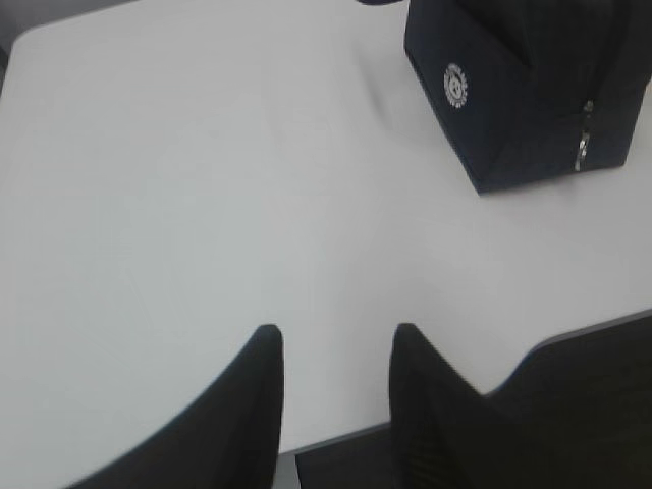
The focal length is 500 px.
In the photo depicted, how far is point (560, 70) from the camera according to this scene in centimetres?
32.0

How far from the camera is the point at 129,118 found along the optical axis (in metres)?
0.556

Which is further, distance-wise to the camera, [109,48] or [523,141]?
[109,48]

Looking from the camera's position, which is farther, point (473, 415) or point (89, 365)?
point (89, 365)

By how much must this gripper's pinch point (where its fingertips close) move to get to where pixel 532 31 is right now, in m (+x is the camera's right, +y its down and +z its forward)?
(0.122, -0.150, 0.184)

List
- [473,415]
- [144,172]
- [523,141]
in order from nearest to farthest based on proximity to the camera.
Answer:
[473,415]
[523,141]
[144,172]

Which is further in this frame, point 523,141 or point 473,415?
point 523,141

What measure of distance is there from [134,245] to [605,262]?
389 millimetres

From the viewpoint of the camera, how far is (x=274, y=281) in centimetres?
41.0

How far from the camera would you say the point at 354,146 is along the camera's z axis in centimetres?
48.1

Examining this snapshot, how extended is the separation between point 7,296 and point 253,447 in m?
0.447

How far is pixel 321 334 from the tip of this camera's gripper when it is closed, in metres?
0.263

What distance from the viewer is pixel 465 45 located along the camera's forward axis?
14.95 inches

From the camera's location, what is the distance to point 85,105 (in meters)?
0.582

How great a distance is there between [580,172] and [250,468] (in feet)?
1.370

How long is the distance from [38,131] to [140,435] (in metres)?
0.381

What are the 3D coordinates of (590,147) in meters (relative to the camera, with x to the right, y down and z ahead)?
(0.202, -0.062, 0.386)

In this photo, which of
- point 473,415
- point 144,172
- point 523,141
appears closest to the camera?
point 473,415

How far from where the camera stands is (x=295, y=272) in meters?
0.412

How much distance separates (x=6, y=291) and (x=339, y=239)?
0.979 feet

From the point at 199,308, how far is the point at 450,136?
264 mm

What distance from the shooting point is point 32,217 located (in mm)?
494

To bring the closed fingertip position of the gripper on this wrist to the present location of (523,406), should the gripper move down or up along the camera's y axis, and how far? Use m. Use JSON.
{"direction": "down", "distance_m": 0.085}

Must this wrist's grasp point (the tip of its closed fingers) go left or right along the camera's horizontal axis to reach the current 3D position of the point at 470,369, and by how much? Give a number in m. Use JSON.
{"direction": "right", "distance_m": 0.097}

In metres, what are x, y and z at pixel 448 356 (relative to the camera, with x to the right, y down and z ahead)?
(0.087, 0.090, 0.355)

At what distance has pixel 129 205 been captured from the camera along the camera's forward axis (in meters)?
0.482

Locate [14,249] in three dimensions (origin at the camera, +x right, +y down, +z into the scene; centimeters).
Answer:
(-29.2, 1.9, 47.4)
